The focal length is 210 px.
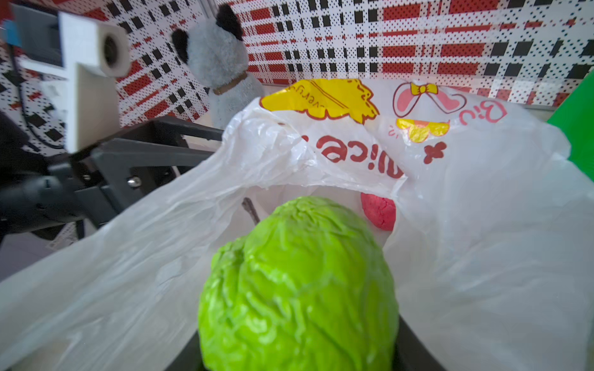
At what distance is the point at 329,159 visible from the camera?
131 mm

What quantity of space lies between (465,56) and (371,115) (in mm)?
429

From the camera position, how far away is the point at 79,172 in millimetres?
134

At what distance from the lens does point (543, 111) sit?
0.373 metres

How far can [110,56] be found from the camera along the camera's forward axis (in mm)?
147

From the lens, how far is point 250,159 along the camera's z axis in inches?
4.90

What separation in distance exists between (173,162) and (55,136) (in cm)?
55.1

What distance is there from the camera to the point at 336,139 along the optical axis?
0.420 feet

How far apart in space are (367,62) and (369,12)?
3.77 inches

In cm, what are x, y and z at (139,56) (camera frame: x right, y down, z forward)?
(-39.8, -30.4, 54.3)

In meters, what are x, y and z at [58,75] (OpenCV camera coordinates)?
(-0.150, -0.064, 0.135)

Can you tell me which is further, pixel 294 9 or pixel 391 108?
pixel 294 9

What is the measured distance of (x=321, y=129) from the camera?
0.126 meters

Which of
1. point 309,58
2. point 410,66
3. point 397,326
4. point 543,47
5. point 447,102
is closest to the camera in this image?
point 397,326

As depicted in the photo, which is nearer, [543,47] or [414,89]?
[414,89]

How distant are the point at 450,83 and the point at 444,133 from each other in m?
0.418

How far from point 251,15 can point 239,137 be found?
64.3 centimetres

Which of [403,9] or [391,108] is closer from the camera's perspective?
[391,108]

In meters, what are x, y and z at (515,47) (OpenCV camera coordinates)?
(0.371, -0.218, 0.358)

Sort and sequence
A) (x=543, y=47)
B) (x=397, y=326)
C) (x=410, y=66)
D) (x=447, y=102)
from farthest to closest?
(x=410, y=66) > (x=543, y=47) > (x=447, y=102) > (x=397, y=326)

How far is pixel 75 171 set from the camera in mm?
132

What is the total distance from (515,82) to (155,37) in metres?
0.807

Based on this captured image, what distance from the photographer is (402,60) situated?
0.468 metres
